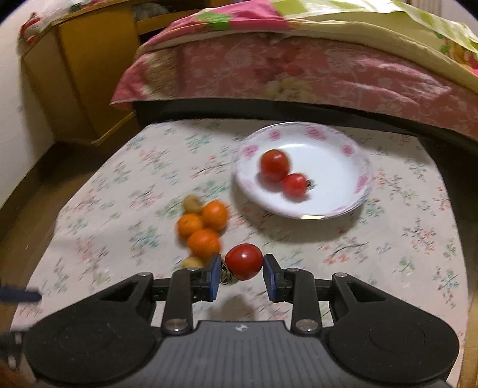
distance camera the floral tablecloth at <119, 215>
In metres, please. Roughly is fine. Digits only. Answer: 0.28
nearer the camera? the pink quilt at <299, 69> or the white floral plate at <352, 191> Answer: white floral plate
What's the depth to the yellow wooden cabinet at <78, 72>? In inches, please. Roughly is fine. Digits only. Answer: 19
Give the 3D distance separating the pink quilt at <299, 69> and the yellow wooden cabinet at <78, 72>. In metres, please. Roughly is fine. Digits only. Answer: 0.71
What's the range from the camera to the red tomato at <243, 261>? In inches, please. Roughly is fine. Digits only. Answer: 6
